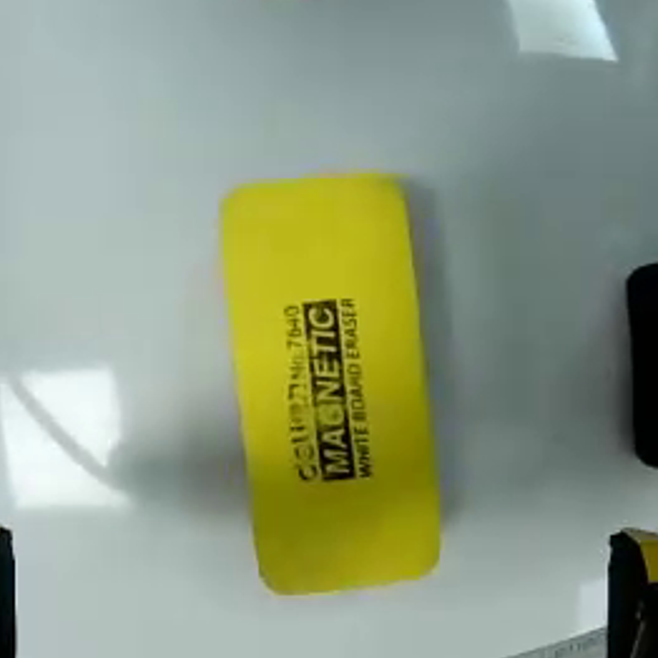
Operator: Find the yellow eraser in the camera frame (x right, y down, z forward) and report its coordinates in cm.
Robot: [0.1, -1.2, 13.4]
